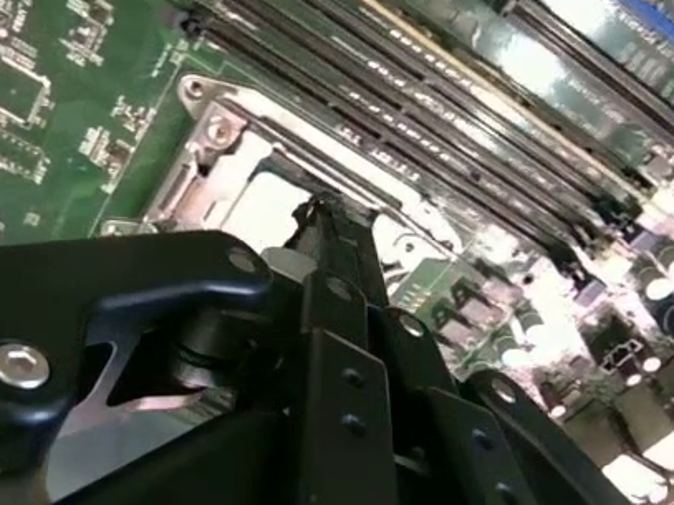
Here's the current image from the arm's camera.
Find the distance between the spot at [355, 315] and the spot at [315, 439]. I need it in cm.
Somewhere around 4.2 centimetres.

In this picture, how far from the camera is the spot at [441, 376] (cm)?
Depth: 11.7 centimetres.

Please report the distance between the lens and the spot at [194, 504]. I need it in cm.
Somewhere near 7.0 centimetres.

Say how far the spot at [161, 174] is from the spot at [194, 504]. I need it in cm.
Roughly 15.1 centimetres in a straight line.

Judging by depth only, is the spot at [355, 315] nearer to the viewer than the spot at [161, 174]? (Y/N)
Y

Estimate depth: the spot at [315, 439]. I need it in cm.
It's about 7.8 centimetres away.

